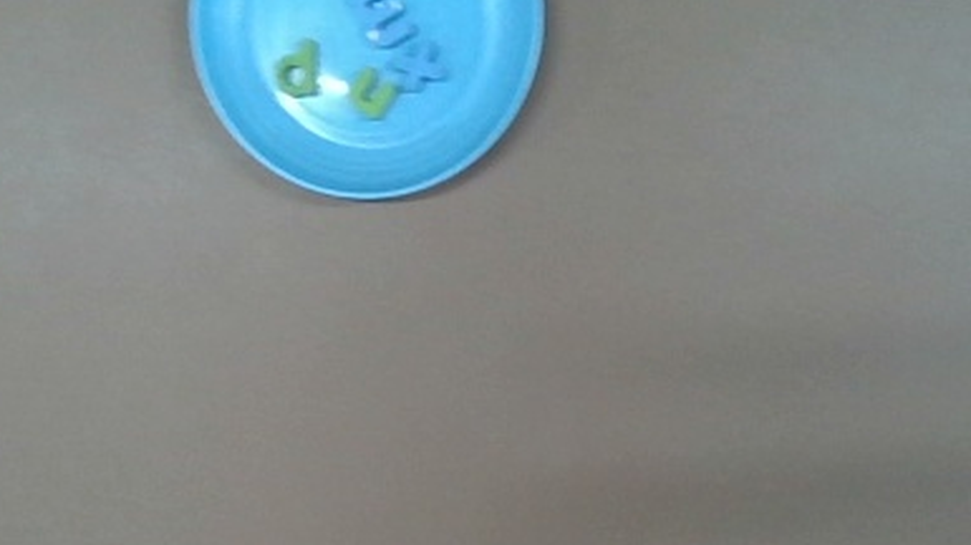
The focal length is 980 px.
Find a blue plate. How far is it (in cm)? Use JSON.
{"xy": [364, 11], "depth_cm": 56.9}
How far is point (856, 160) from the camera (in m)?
0.581
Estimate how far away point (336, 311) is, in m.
0.607
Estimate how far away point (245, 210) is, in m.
0.598
